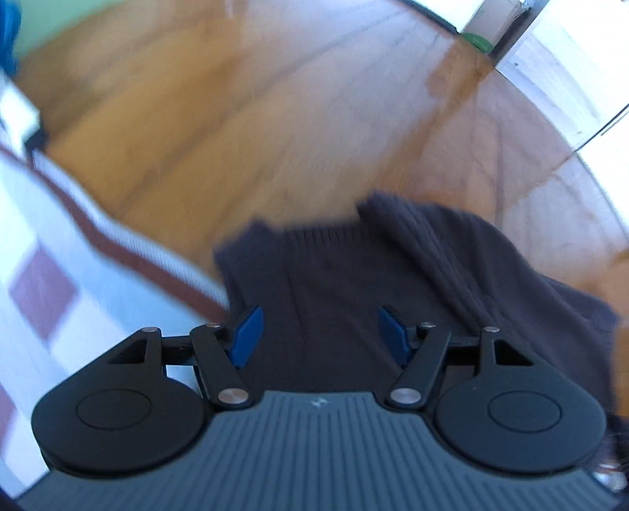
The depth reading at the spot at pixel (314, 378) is 7 inches.
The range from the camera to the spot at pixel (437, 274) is 9 inches.
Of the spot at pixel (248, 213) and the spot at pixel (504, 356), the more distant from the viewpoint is the spot at pixel (248, 213).
